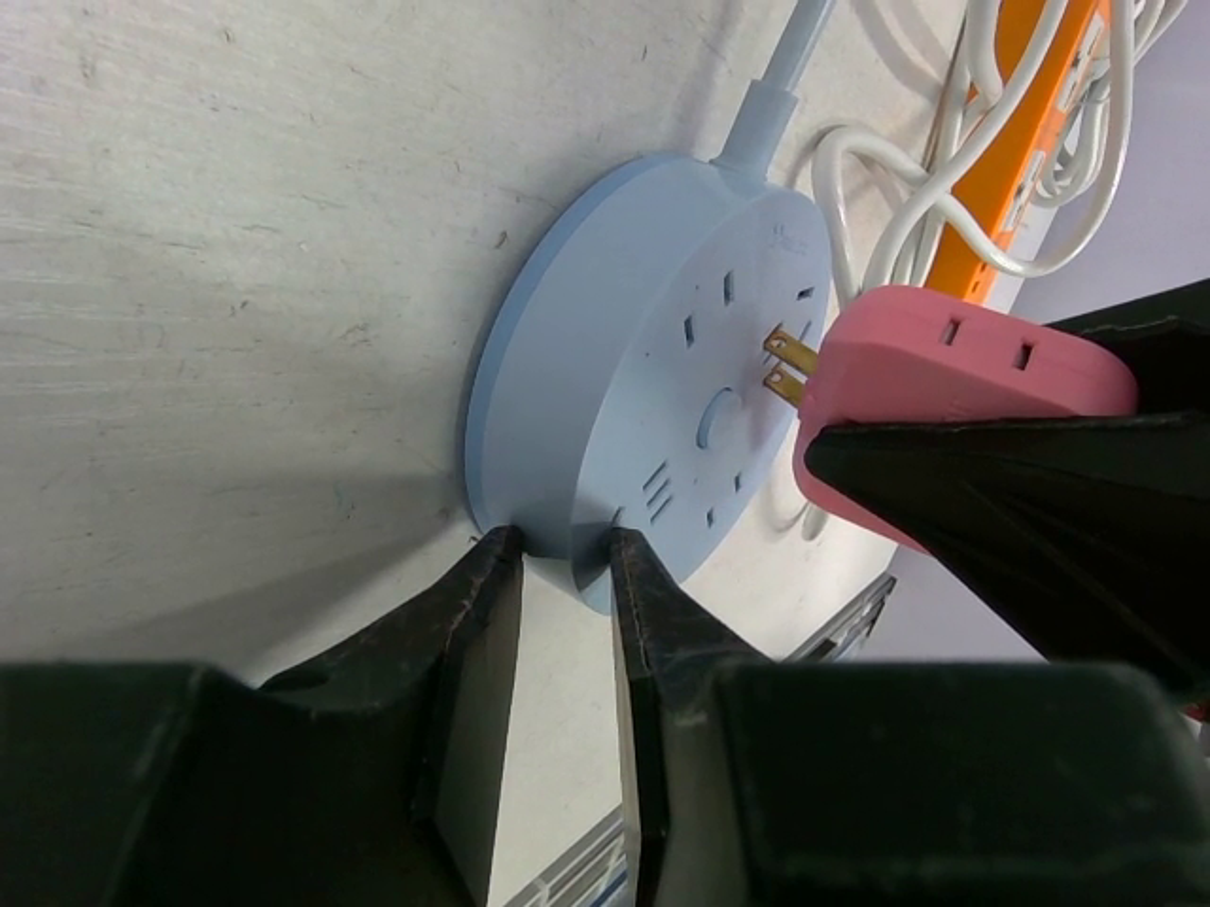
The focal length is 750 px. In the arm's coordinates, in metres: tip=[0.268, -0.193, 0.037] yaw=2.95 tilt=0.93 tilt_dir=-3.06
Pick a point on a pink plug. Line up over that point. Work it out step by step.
Pink plug: at (914, 354)
Spot straight below the gripper: (563, 543)
Offset right in the picture ≈ 0.047 m
Offset up in the picture ≈ 0.039 m
Picture right, in the arm's axes = (cos(yaw), sin(yaw)) = (cos(2.95), sin(2.95)) = (-0.982, 0.190)
Picture up, in the arm's axes = (-sin(yaw), cos(yaw)) = (-0.190, -0.982)
Move = offset right * picture right + offset up * picture up = 0.047 * (-0.982, 0.190) + 0.039 * (-0.190, -0.982) = (-0.054, -0.029) m
Goal = tip + move = (0.268, -0.193) + (-0.054, -0.029) = (0.214, -0.222) m
Distance to move = sqrt((-0.054)^2 + (-0.029)^2) = 0.061 m
Lined up to begin with (within 0.02 m)? 0.061 >= 0.02, so no
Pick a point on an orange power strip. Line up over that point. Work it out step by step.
Orange power strip: at (997, 188)
Spot straight below the gripper: (563, 543)
Offset right in the picture ≈ 0.261 m
Offset up in the picture ≈ 0.006 m
Picture right, in the arm's axes = (cos(yaw), sin(yaw)) = (cos(2.95), sin(2.95)) = (-0.982, 0.190)
Picture up, in the arm's axes = (-sin(yaw), cos(yaw)) = (-0.190, -0.982)
Move = offset right * picture right + offset up * picture up = 0.261 * (-0.982, 0.190) + 0.006 * (-0.190, -0.982) = (-0.257, 0.044) m
Goal = tip + move = (0.268, -0.193) + (-0.257, 0.044) = (0.011, -0.149) m
Distance to move = sqrt((-0.257)^2 + 0.044^2) = 0.261 m
Lined up to begin with (within 0.02 m)? 0.261 >= 0.02, so no
